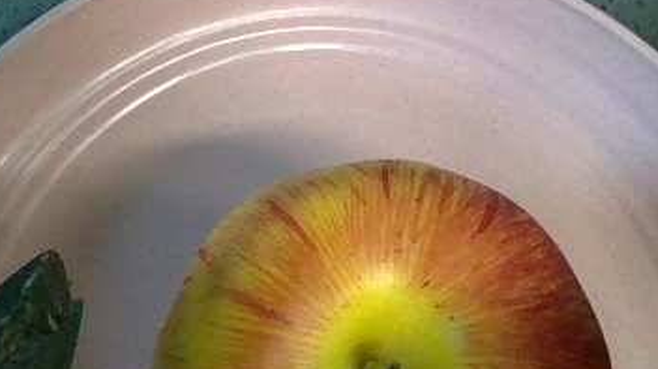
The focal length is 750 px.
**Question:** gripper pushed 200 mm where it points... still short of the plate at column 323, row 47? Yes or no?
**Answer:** no

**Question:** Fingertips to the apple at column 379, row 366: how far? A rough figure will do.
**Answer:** 14 mm

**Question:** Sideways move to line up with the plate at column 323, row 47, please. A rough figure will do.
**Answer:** left by 4 mm

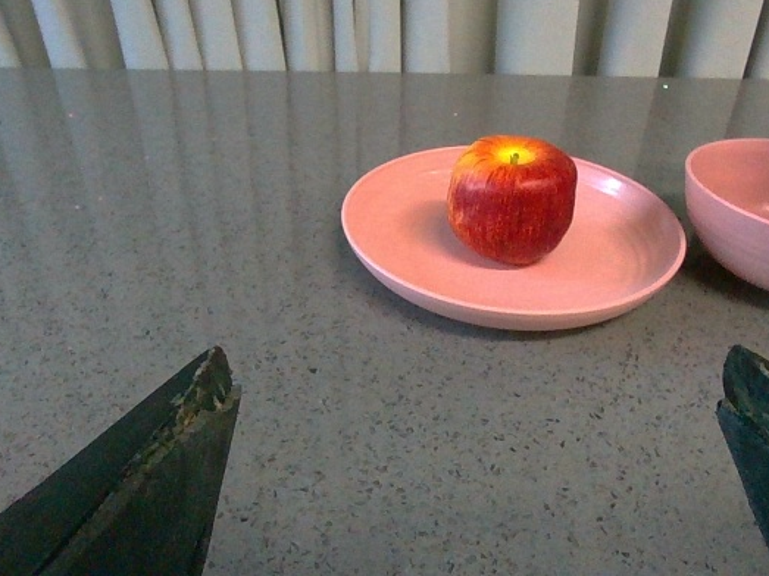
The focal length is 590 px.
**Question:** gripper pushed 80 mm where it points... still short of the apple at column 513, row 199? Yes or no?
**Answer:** yes

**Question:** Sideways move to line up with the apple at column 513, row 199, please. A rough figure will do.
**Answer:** right by 42 mm

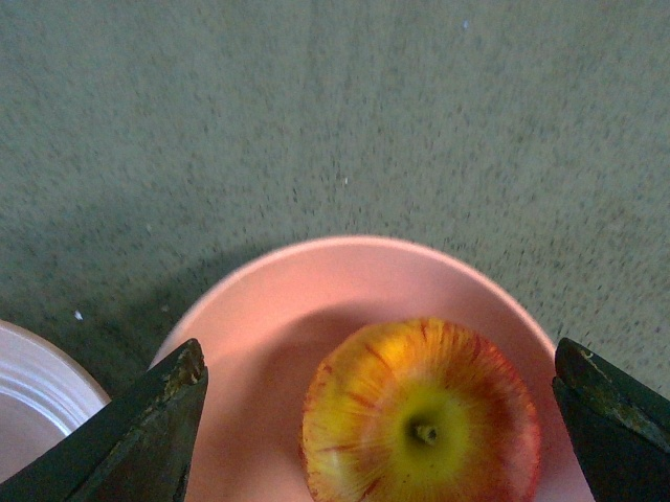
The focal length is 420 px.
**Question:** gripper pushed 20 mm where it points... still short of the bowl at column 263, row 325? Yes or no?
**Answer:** yes

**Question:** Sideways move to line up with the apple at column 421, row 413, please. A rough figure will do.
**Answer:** right by 14 mm

